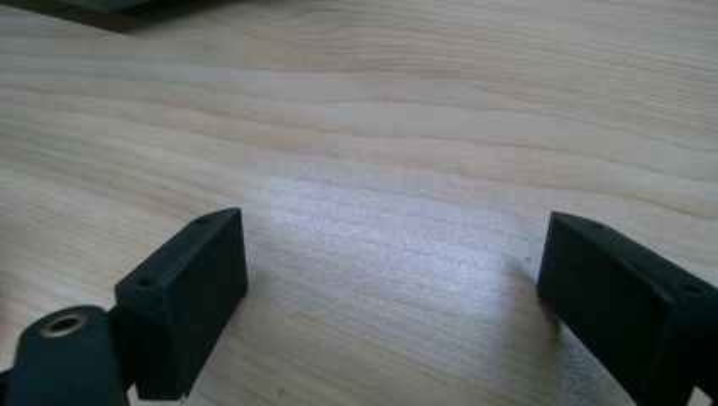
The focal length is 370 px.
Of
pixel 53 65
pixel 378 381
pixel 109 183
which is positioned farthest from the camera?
pixel 53 65

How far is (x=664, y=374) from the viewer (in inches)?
2.65

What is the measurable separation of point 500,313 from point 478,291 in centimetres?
1.1

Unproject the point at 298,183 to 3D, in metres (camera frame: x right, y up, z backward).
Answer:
(-0.026, 0.008, -0.160)

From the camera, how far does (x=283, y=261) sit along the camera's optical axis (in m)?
0.143

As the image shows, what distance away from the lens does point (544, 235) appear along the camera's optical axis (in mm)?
149

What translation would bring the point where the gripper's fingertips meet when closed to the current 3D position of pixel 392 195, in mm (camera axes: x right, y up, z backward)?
(6, 10, -46)

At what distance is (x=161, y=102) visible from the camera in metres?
0.184

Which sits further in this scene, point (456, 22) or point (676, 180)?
point (456, 22)

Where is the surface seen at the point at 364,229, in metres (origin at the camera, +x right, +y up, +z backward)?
(0.003, -0.011, -0.150)

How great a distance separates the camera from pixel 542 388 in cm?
12.1

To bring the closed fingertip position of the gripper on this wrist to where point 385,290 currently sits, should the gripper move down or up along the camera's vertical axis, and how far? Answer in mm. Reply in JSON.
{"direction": "down", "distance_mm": 26}

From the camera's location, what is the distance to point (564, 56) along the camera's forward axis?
203 mm

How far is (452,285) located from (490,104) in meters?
0.098

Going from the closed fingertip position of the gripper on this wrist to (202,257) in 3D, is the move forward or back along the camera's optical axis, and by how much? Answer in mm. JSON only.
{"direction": "back", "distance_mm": 34}

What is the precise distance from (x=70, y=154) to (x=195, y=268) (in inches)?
5.47

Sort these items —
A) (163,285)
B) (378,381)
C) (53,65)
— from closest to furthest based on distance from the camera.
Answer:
(163,285), (378,381), (53,65)

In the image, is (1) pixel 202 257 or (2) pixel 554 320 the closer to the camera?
(1) pixel 202 257

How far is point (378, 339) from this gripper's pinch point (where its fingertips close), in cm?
4.5

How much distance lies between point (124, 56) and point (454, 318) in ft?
0.705

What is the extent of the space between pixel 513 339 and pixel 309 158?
110 millimetres

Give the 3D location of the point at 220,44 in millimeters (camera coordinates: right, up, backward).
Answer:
(-77, 89, -206)

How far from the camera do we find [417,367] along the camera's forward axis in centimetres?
12.5

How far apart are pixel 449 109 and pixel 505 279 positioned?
3.45 inches

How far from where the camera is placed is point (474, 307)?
0.442 ft

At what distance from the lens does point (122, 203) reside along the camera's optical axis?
0.155 metres

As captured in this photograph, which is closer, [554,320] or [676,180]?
[554,320]
